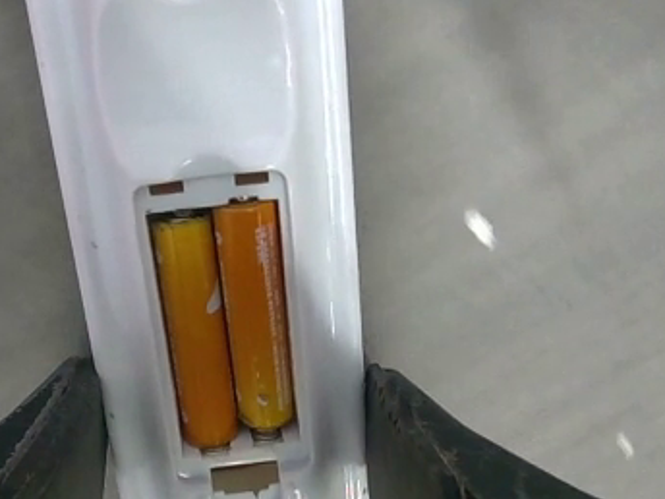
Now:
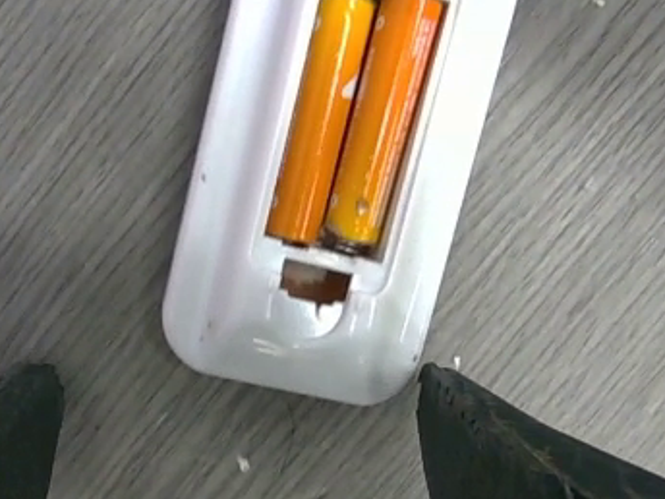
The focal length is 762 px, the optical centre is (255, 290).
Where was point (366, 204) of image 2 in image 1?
moved
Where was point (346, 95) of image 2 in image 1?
moved
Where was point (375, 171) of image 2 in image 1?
moved
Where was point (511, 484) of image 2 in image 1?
on the gripper
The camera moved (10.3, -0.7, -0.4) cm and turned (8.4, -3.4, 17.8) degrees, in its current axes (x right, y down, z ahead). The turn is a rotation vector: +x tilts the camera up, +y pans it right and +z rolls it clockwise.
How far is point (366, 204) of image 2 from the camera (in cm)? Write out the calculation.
Match in image 1: it moved, so can't triangulate
Depth ≈ 13.2 cm
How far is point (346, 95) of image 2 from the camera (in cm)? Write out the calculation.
Match in image 1: it moved, so can't triangulate
Depth ≈ 13.0 cm
